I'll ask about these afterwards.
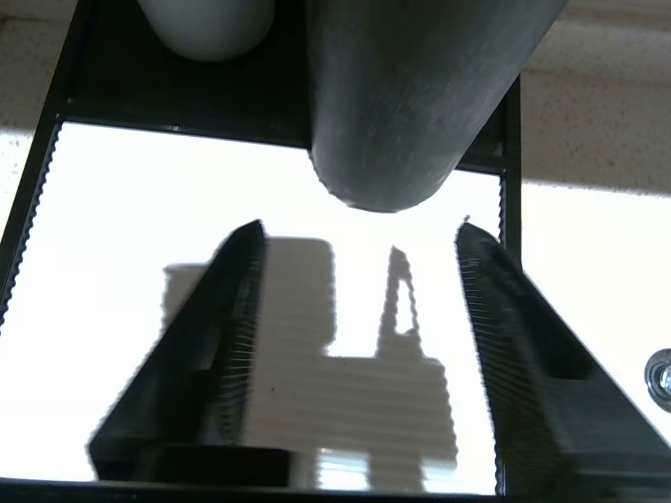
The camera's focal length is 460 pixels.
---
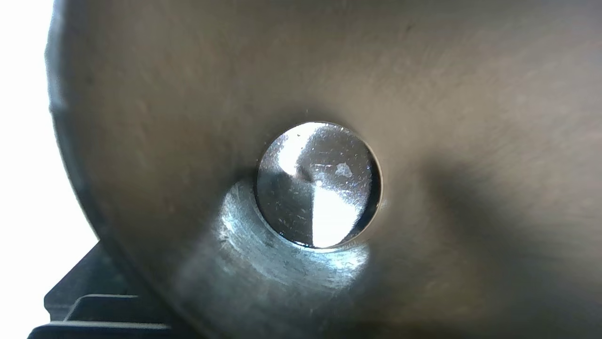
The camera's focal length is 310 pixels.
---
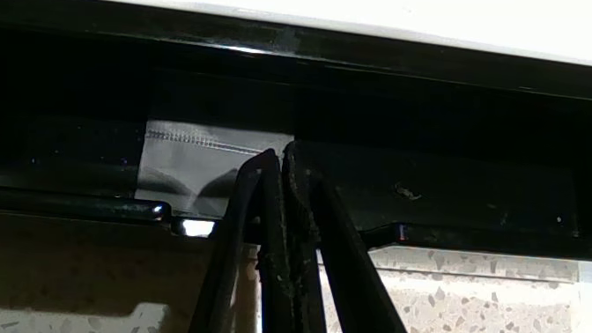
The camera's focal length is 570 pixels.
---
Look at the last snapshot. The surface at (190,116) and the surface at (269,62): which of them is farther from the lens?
the surface at (190,116)
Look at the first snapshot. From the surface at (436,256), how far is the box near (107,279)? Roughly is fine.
0.14 m
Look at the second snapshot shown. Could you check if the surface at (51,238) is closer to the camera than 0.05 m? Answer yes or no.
no
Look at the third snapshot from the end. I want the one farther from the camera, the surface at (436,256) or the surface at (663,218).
the surface at (663,218)
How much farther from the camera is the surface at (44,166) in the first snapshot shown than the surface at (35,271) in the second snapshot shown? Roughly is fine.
0.06 m
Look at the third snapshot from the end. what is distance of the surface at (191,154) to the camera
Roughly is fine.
0.20 m
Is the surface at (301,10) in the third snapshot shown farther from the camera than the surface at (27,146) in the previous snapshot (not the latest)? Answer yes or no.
no
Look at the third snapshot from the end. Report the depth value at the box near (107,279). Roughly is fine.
0.18 m
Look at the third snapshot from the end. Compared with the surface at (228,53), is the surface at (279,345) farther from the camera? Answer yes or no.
no
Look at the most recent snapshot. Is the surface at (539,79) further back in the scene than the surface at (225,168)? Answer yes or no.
no
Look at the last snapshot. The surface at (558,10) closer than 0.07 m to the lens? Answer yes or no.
no
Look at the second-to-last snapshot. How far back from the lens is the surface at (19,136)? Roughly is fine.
0.13 m
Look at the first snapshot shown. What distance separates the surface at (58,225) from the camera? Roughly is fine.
0.19 m
